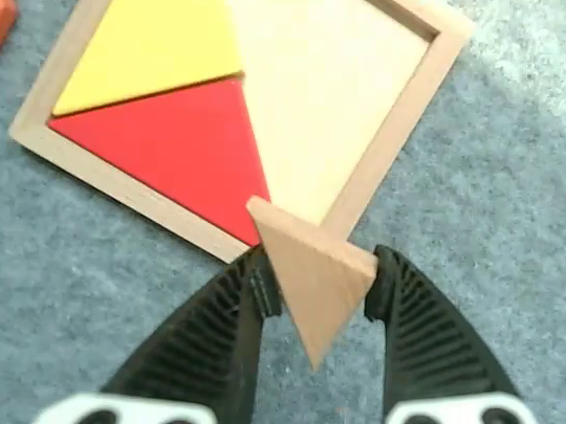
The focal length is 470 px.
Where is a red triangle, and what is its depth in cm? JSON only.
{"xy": [183, 141], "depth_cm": 16.7}
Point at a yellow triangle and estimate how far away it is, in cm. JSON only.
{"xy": [162, 37], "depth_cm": 16.3}
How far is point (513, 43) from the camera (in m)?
0.182
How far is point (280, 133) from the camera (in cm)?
17.6
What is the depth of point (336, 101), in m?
0.177
